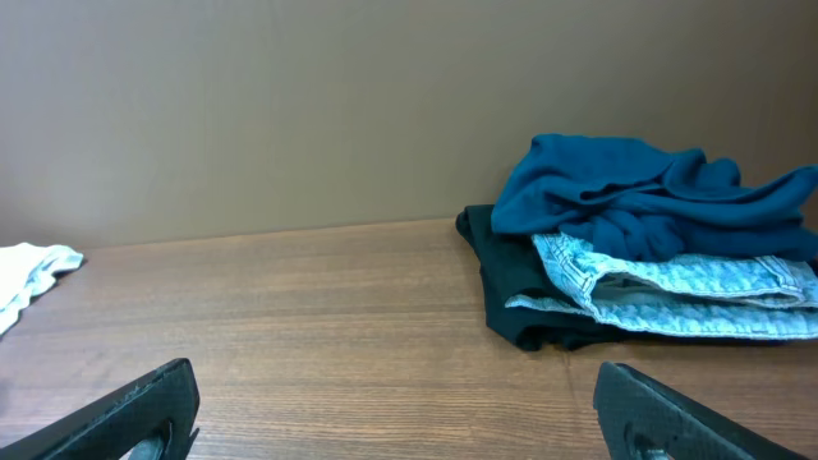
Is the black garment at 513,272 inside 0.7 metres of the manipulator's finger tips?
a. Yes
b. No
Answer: a.
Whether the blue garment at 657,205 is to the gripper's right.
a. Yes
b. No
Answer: a.
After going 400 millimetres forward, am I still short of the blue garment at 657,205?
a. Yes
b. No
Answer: b.
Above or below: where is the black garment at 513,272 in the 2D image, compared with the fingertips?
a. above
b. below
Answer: a.
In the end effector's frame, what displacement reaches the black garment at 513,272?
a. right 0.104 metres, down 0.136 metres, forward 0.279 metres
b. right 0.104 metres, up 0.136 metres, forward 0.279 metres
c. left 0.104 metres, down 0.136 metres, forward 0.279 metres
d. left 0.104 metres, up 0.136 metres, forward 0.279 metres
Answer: a.
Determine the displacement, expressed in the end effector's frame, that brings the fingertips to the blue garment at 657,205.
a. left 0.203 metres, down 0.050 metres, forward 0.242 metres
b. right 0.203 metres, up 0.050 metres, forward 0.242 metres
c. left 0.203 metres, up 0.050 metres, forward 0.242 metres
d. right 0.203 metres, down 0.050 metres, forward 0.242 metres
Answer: d.
